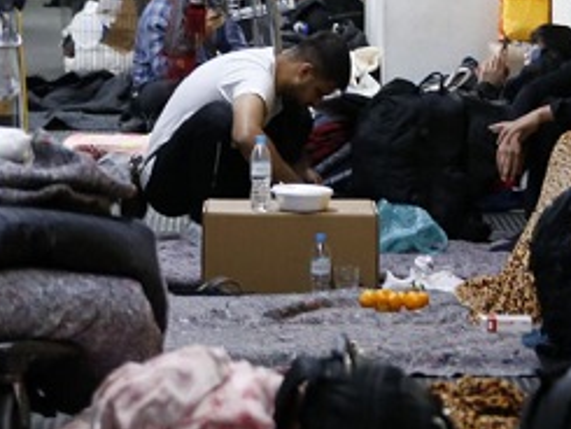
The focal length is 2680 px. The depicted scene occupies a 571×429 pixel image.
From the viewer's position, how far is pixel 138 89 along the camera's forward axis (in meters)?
14.2

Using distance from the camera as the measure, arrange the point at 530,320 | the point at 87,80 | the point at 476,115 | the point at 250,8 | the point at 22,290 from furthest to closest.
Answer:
1. the point at 87,80
2. the point at 250,8
3. the point at 476,115
4. the point at 530,320
5. the point at 22,290

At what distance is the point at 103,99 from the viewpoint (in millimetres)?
14964

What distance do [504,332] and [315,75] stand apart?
1.60m

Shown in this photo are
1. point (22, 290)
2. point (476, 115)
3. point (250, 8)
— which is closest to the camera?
point (22, 290)

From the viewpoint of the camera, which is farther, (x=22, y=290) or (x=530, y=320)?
(x=530, y=320)

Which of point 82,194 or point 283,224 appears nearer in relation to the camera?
point 82,194

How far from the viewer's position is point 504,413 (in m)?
6.82

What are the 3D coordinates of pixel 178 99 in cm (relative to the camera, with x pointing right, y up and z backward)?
(-39, 42, -978)

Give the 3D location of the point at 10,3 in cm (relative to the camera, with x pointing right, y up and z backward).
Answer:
(-97, 74, -941)

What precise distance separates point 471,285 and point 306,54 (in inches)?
42.3

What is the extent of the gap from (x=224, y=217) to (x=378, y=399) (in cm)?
356

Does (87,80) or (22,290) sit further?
(87,80)

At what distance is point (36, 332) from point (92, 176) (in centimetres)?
50

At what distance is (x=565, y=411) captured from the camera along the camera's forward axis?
5411 millimetres

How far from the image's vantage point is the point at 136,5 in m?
16.8

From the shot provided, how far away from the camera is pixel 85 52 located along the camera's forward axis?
16829 millimetres

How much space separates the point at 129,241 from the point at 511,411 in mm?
1062

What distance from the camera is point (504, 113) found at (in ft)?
34.5

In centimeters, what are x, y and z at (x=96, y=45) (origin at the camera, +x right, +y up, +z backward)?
(-118, 105, -1670)

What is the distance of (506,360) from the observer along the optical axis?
7612 millimetres

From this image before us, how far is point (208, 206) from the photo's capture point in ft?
29.5

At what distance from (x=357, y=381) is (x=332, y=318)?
9.64ft
